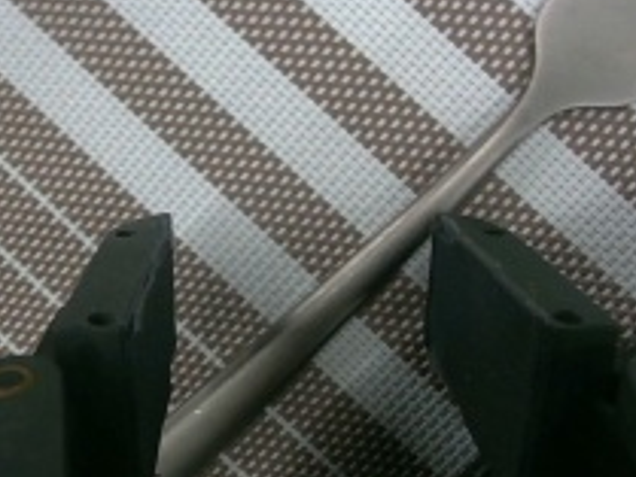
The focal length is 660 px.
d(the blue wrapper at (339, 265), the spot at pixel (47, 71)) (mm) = Not in view
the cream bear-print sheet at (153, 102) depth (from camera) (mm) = Not in view
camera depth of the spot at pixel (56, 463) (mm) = 54
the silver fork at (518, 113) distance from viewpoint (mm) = 112
